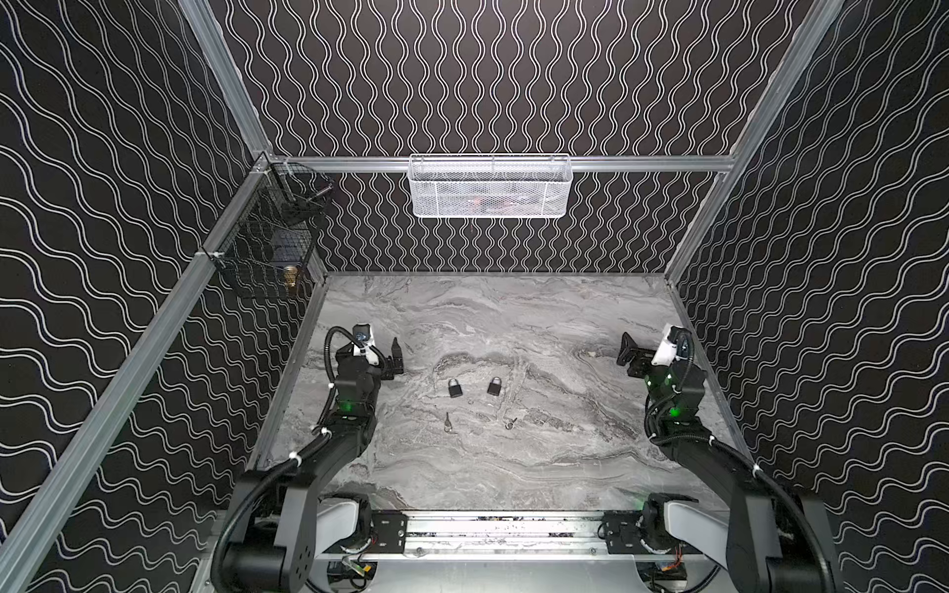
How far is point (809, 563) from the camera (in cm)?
41.7
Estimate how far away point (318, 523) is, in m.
0.525
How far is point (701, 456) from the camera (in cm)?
57.0
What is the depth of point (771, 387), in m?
0.823
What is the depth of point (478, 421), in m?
0.911
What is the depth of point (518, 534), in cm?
76.9
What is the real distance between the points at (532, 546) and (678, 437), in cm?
36.9
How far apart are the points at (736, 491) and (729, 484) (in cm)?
5.0
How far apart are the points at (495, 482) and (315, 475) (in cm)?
45.4
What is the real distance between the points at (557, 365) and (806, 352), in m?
0.520
